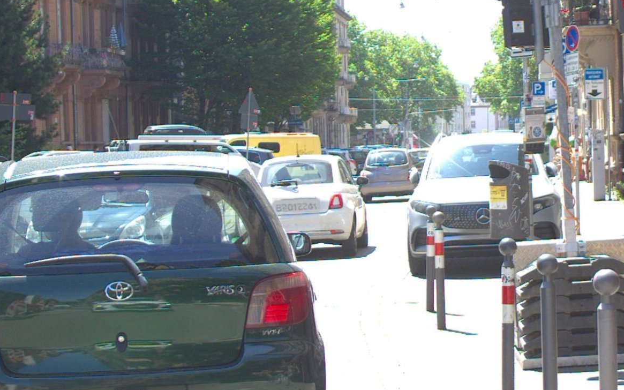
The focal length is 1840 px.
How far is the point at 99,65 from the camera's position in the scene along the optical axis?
76.9 m

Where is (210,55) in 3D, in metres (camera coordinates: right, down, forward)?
(-4.34, -5.91, 78.56)

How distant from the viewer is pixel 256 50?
79549 millimetres

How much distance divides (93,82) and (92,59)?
243 cm

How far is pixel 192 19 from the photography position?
7860 cm

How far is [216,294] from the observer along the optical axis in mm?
7024

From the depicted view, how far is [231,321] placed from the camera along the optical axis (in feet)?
23.2

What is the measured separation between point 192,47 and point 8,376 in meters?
72.3

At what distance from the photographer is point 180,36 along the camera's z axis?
79.5m

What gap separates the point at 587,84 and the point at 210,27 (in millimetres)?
33726

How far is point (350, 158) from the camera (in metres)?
51.5

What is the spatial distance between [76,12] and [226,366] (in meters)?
71.9

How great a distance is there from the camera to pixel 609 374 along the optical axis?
11.5 m

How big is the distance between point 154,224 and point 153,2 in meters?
72.7

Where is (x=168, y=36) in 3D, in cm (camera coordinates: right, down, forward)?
(-620, -683, 7943)

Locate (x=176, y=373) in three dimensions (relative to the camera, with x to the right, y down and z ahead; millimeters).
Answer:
(-515, 674, 6993)

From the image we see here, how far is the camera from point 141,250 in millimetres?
7953
